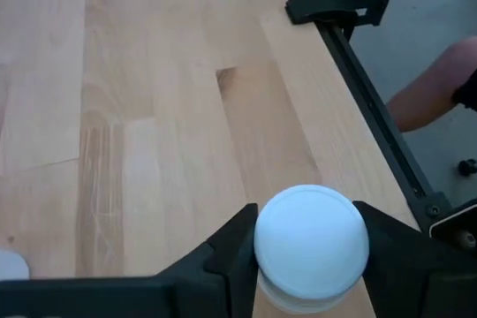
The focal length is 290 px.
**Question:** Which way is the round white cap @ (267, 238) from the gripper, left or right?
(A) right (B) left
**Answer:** (B)

